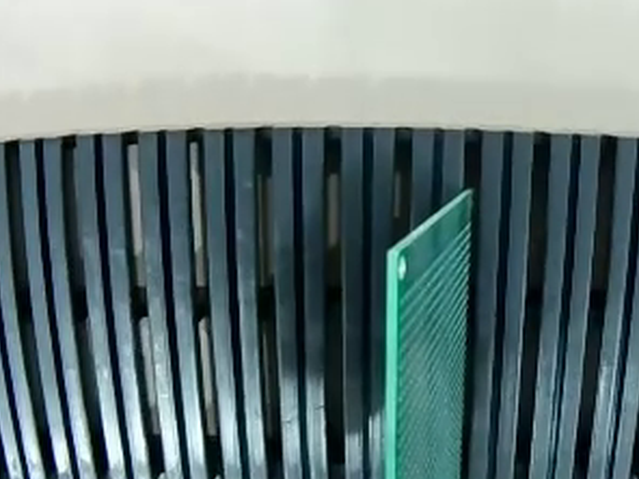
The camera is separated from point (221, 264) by 7.2 inches.
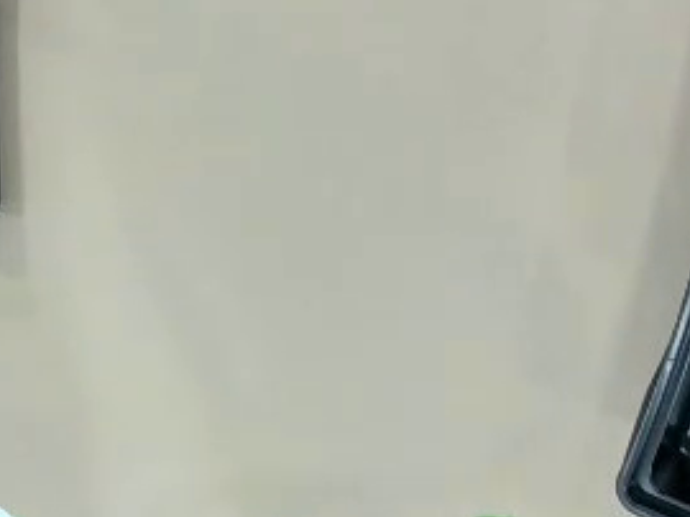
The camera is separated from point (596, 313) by 11.8 inches.
